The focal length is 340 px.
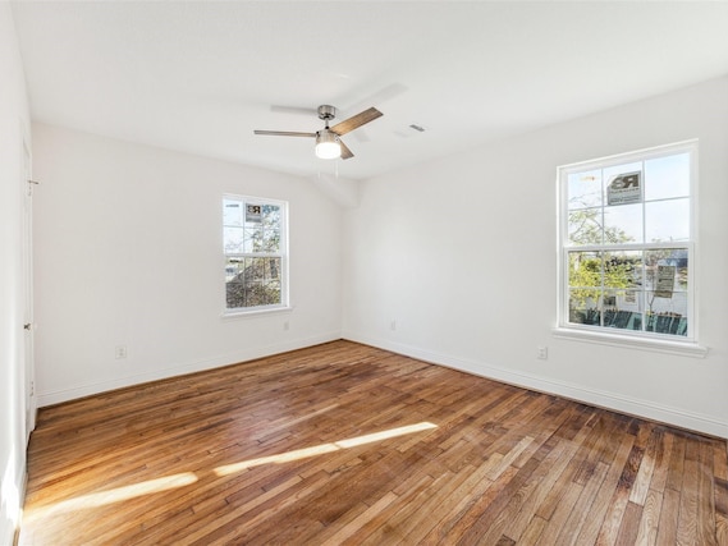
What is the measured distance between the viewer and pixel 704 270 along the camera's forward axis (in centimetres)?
256

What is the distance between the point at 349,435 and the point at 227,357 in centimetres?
234

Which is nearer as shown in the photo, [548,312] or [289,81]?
[289,81]

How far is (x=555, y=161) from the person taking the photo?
129 inches

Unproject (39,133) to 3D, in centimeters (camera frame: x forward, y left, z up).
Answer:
(302, 288, 124)

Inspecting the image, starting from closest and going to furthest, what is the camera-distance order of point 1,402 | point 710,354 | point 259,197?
point 1,402 < point 710,354 < point 259,197

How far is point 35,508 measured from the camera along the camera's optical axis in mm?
1805

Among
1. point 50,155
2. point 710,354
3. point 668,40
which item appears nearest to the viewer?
point 668,40

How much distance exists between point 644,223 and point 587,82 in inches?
49.6

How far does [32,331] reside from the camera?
2673mm

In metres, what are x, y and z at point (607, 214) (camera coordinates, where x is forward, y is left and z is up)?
(3.09, -2.17, 0.53)

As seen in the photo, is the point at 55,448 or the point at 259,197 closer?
the point at 55,448

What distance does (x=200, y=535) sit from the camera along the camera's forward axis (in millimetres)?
1640

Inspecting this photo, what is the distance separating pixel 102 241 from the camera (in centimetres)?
336

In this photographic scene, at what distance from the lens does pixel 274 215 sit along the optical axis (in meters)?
4.82

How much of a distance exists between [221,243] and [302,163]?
4.67ft

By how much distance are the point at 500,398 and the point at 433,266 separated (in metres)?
1.72

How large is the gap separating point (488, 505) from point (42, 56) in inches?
145

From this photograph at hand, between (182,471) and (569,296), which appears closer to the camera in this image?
(182,471)

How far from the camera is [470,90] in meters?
2.56

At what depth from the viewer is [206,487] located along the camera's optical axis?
6.48ft

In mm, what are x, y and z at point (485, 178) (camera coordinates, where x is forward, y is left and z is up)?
(3788, -1332, 1041)

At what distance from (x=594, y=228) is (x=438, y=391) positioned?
211 cm
